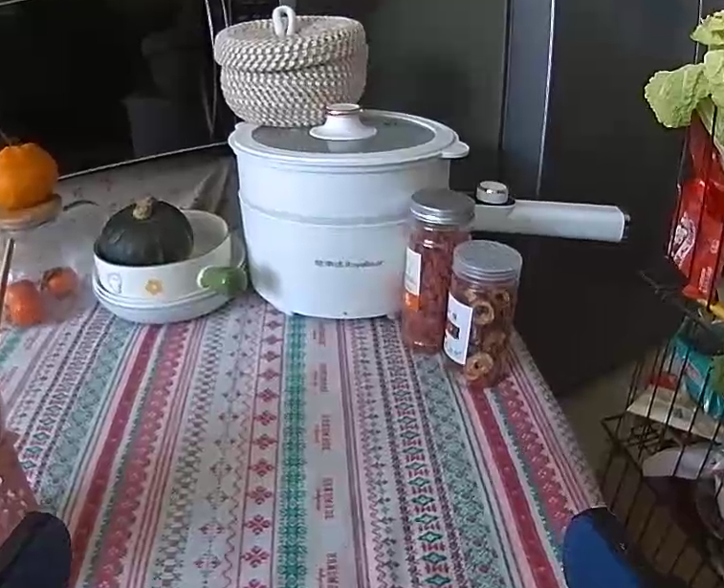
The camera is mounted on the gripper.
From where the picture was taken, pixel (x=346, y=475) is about 42.1 centimetres away.
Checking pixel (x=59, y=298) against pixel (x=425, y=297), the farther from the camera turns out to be pixel (x=59, y=298).
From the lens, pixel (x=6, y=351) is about 54.0 centimetres away.
